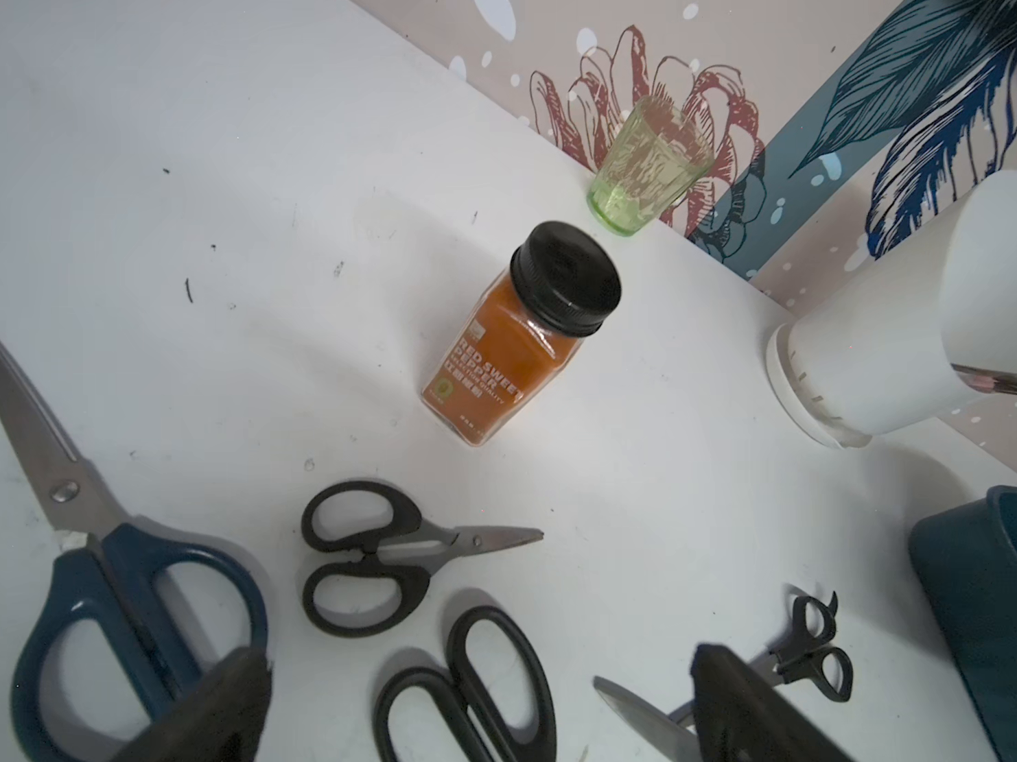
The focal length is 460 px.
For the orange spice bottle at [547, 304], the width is 42 millimeters.
